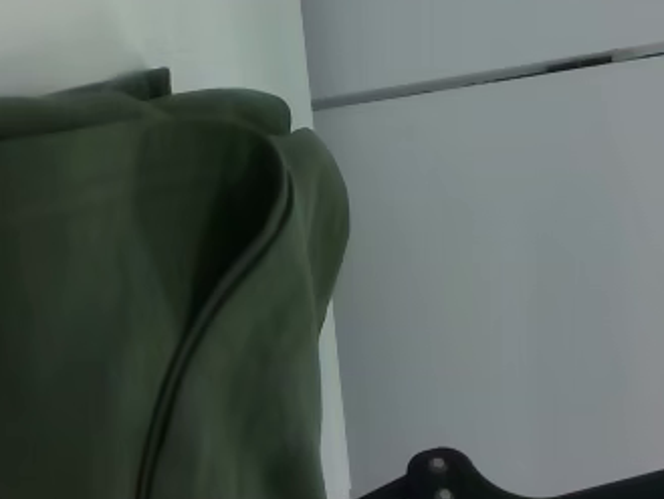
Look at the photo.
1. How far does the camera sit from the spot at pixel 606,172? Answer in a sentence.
I'd estimate 82.8 centimetres.
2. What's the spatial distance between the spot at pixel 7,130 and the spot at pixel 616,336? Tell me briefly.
About 59.5 centimetres, straight-line.
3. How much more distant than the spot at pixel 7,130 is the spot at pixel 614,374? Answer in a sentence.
The spot at pixel 614,374 sits 52.8 centimetres further back.
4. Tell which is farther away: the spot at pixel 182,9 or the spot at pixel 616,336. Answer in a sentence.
It would be the spot at pixel 616,336.
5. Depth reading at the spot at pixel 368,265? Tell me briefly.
About 85.4 centimetres from the camera.
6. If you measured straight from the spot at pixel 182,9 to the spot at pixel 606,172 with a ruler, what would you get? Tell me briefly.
Roughly 37.4 centimetres.
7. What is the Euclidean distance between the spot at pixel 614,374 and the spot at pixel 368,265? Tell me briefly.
Approximately 17.3 centimetres.
